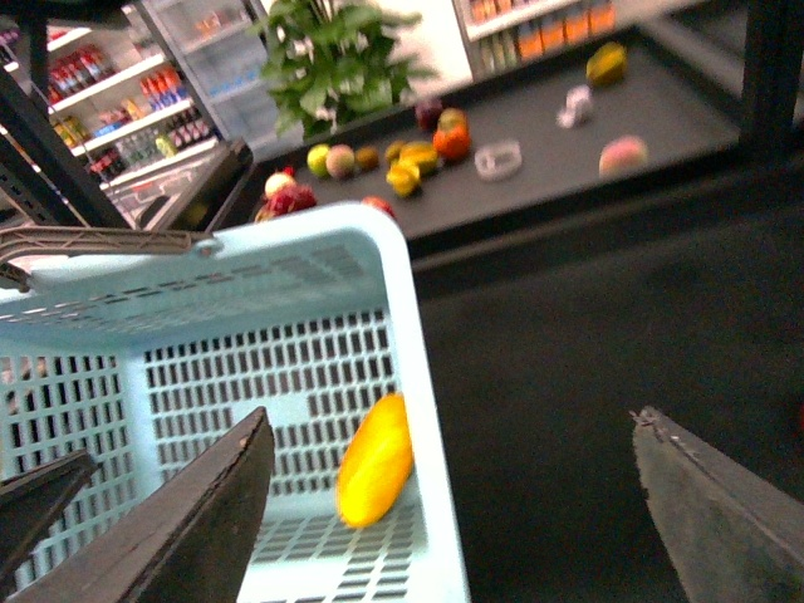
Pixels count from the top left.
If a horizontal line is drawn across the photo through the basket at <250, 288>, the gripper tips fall below it.
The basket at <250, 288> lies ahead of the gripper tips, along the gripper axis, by 281 millimeters.
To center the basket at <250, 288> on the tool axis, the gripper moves 132 millimeters to the left and 119 millimeters down.
